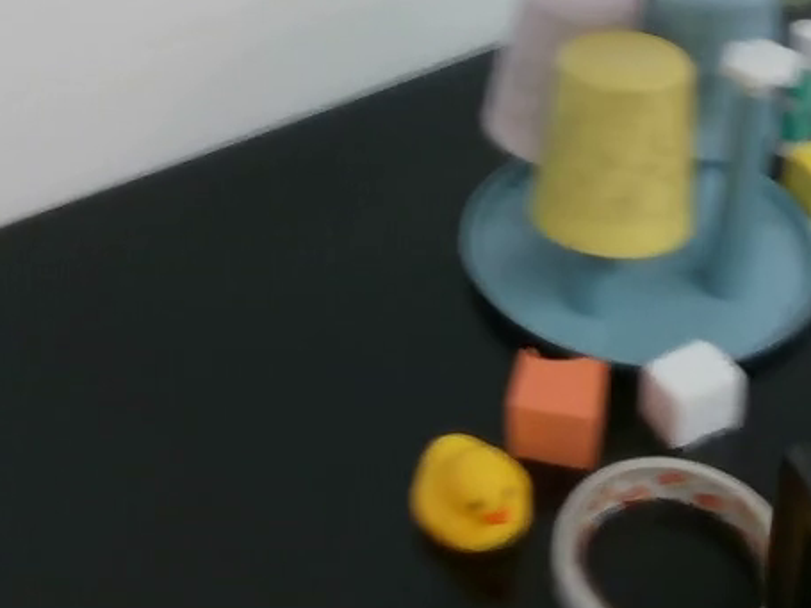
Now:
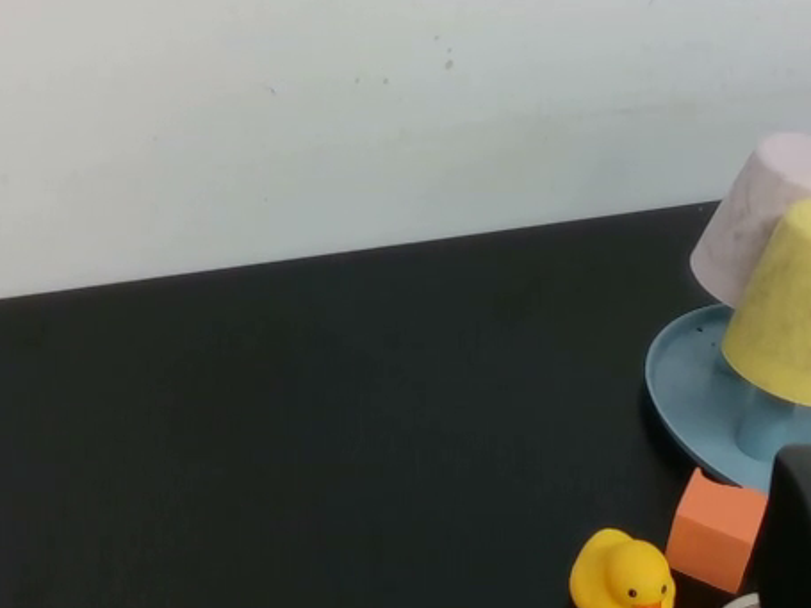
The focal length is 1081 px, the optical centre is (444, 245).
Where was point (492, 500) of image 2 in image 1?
[323, 433]
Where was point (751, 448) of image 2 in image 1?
[584, 306]
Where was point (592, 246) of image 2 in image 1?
[394, 121]
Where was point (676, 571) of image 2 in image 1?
[524, 458]
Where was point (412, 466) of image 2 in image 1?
[232, 418]
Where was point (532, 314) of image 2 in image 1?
[339, 213]
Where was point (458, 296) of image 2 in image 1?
[258, 212]
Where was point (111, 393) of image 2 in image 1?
out of view
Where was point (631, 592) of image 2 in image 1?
[476, 503]
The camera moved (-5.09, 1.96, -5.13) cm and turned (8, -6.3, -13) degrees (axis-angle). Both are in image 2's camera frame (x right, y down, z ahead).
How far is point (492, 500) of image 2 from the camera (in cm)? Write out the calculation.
Match in image 1: (323, 433)
Lens distortion: small
Without the rotation = (323, 433) rotated by (-8, 6.3, 13) degrees = (382, 570)
Shift in x = 382 - 492 = -110 px
Pixels from centre = 382 - 444 = -62 px
Depth = (focal length × move right - pixels from centre × move ahead) / shift = (1081 × (-5.09) - (-62) × (-5.13)) / (-110) = (-5502.29 - 318.06) / (-110) = -5820.35 / (-110) = 52.9 cm
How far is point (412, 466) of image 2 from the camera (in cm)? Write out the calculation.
Match in image 1: (232, 418)
Lens distortion: small
Without the rotation = (232, 418) rotated by (-8, 6.3, 13) degrees = (297, 532)
Shift in x = 297 - 412 = -115 px
Pixels from centre = 297 - 444 = -147 px
Depth = (focal length × move right - pixels from centre × move ahead) / shift = (1081 × (-5.09) - (-147) × (-5.13)) / (-115) = (-5502.29 - 754.11) / (-115) = -6256.4 / (-115) = 54.4 cm
